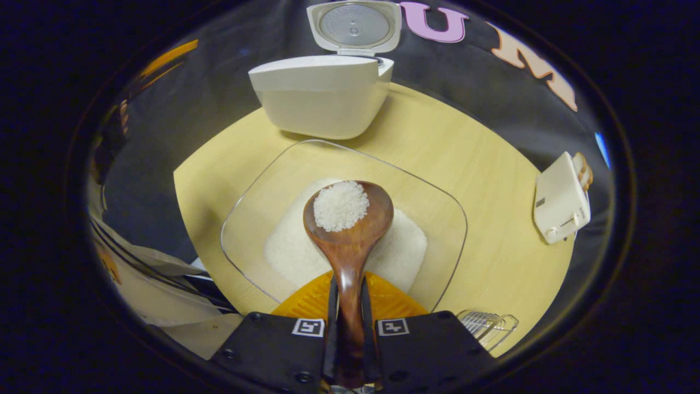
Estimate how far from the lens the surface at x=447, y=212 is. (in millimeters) I'd estimate 253 millimeters.
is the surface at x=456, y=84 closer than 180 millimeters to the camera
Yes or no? no
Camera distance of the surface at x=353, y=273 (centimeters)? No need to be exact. The surface at x=353, y=273 sits about 11 centimeters away.
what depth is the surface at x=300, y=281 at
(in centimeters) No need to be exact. The depth is 18 centimeters.
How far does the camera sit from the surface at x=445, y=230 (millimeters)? The surface at x=445, y=230 sits about 240 millimeters away.
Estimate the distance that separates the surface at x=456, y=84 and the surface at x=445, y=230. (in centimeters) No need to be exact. Straight line: 63 centimeters.
